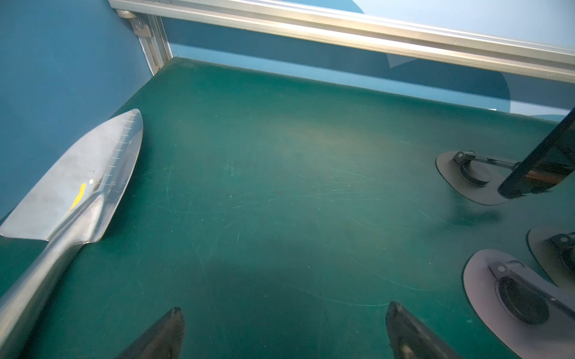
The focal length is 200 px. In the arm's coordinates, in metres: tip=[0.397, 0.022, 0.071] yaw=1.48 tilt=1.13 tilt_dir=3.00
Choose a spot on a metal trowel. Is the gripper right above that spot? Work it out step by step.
Metal trowel: at (64, 212)
Spot straight below the gripper: (273, 334)
Gap right in the picture ≈ -0.167 m
Gap up in the picture ≈ 0.075 m
Picture right, in the arm's axes = (cos(yaw), sin(yaw)) = (cos(1.48), sin(1.48)) = (0.091, 0.996)
Picture up, in the arm's axes = (-sin(yaw), cos(yaw)) = (-0.996, 0.091)
Move = gap right × picture right + gap up × picture up = -0.167 × (0.091, 0.996) + 0.075 × (-0.996, 0.091) = (-0.090, -0.160) m
Goal = tip + move = (0.397, 0.022) + (-0.090, -0.160) = (0.307, -0.138) m
Length of the move = √((-0.090)² + (-0.160)²) = 0.184 m
Lined up (within 0.02 m)? 0.184 ≥ 0.02, so no
